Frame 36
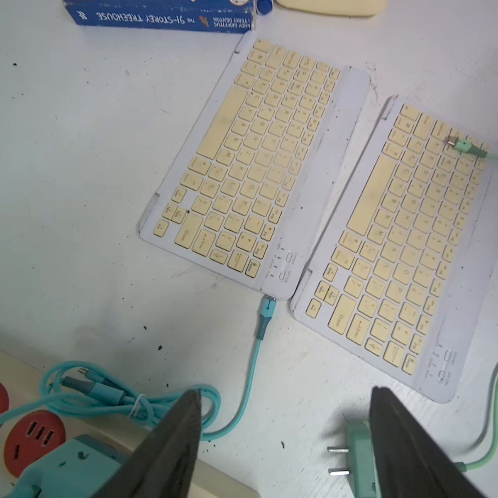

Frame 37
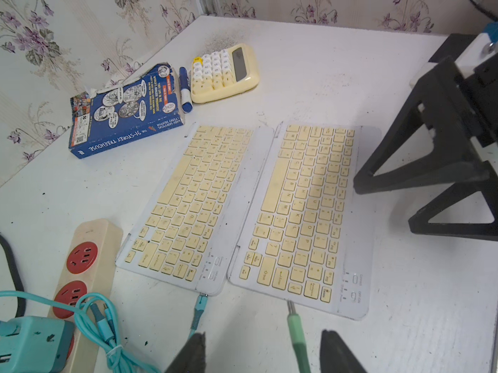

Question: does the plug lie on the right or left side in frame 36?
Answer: right

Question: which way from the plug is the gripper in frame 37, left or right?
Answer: right

